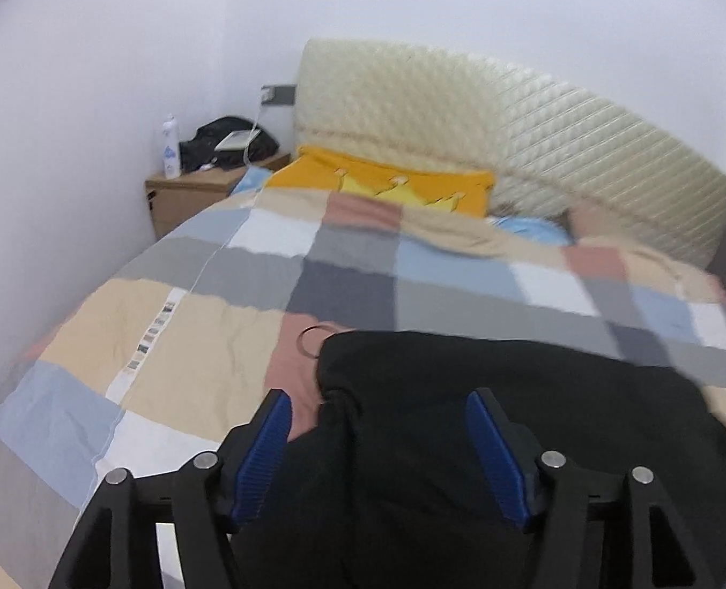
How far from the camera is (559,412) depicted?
18.8 cm

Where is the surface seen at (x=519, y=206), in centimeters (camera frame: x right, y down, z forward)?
(51.3, -29.6, 98.0)

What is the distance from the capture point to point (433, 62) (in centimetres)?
82.6

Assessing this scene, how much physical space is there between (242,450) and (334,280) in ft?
1.672

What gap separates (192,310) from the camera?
0.478m

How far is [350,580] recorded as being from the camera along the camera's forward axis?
116 millimetres

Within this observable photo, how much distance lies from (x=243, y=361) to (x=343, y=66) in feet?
3.205

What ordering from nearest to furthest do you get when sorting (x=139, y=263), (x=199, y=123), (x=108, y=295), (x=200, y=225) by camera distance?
(x=108, y=295), (x=139, y=263), (x=200, y=225), (x=199, y=123)

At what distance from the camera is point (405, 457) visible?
0.171m

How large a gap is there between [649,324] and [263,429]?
850 millimetres

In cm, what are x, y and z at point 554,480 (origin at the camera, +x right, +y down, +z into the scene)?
(4.5, 4.4, 6.0)

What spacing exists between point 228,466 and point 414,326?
0.453m

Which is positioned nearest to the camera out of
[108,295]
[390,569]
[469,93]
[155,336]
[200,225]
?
[390,569]

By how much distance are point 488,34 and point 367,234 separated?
830mm

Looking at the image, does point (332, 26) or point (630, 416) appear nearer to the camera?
point (630, 416)

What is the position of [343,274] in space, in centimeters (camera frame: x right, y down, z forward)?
(-3.4, -3.5, 59.5)

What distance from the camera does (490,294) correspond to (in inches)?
23.36

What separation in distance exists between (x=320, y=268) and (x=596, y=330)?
0.556m

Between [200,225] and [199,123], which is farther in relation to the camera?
[199,123]

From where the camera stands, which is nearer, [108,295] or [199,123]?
[108,295]

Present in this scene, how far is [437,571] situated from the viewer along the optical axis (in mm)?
116

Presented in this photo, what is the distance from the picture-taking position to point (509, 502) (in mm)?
65

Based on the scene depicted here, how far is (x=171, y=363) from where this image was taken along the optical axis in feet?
1.279
